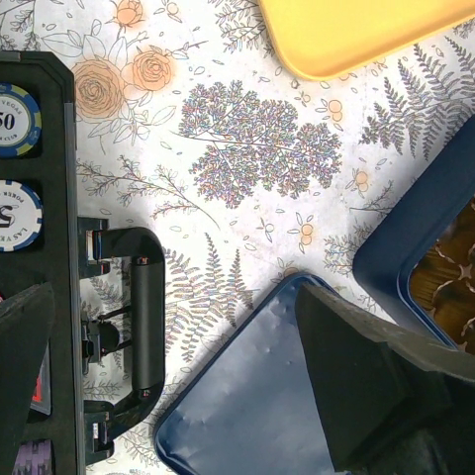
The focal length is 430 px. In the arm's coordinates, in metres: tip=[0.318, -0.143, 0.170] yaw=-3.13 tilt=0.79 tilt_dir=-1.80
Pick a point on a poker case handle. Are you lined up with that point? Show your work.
Poker case handle: pixel (148, 318)
Where the gripper would land, going straight down: (132, 250)
Error right in the picture ≈ 0.011 m
Error up in the picture ≈ -0.049 m
Picture right, in the arm's axes = (cos(yaw), sin(yaw)) = (cos(-3.13), sin(-3.13)) = (-1.000, -0.012)
Picture up, in the arm's axes = (-sin(yaw), cos(yaw)) = (0.012, -1.000)
Move = error right × picture right + error up × picture up = 0.011 × (-1.000, -0.012) + (-0.049) × (0.012, -1.000) = (-0.012, 0.049) m
Target = tip + move = (0.318, -0.143) + (-0.012, 0.049) = (0.306, -0.094) m
Length of the move = √((-0.012)² + 0.049²) = 0.050 m
Lined up (within 0.02 m)? 0.050 ≥ 0.02, so no
